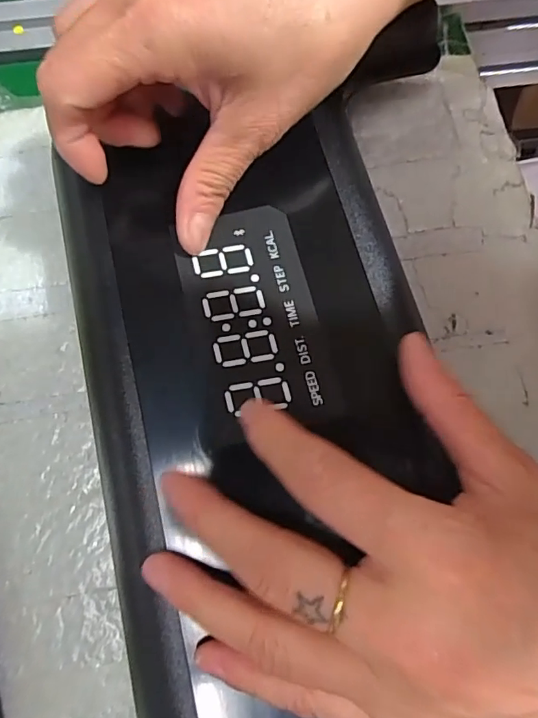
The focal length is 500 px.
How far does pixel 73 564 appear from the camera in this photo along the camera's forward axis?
8.66 inches

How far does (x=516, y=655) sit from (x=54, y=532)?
0.180 m

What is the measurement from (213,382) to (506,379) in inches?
5.63

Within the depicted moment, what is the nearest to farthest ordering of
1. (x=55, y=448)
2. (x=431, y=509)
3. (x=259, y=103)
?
(x=431, y=509) < (x=259, y=103) < (x=55, y=448)

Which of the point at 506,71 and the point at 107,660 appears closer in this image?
the point at 107,660

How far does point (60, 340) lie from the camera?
24.4 centimetres

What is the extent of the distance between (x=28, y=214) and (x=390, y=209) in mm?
189

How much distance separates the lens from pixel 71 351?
0.243 metres

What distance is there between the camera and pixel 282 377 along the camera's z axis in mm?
193

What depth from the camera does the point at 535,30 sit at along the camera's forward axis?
0.340 metres

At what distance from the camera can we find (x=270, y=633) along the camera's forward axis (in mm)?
145

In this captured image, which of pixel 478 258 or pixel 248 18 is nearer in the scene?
pixel 248 18

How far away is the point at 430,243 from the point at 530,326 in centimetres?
6.2

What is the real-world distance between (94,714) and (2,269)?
203 mm

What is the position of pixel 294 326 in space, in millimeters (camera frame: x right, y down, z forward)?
(10, -13, 198)

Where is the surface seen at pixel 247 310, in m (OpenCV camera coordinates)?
(-0.009, -0.019, 0.199)

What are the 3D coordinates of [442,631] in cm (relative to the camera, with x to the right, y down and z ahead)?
(4.2, 6.7, 13.0)

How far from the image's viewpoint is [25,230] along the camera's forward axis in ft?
0.830

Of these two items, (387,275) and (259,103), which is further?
(387,275)

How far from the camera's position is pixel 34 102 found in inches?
11.05

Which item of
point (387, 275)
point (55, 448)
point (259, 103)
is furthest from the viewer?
point (55, 448)

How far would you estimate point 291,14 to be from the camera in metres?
0.159

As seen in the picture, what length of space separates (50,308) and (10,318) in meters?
0.020
